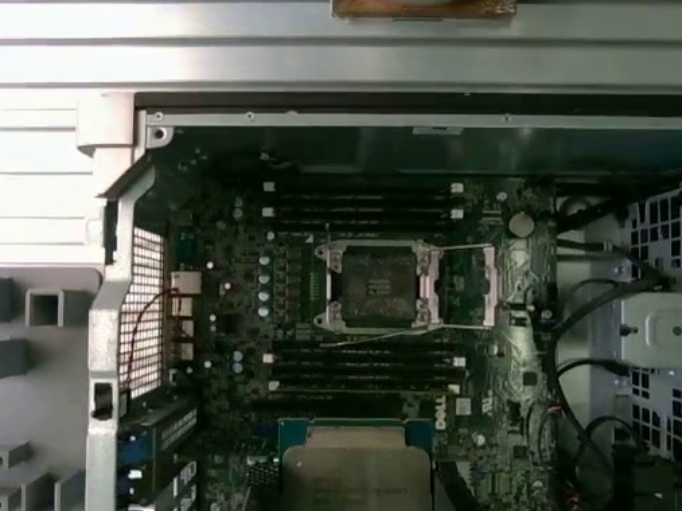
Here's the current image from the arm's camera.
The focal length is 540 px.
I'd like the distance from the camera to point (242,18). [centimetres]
47.3 cm
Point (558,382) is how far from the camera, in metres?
0.419 m
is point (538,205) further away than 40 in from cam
No
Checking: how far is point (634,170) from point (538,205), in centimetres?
7.5 cm
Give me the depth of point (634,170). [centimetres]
42.2 cm
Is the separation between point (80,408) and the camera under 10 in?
No
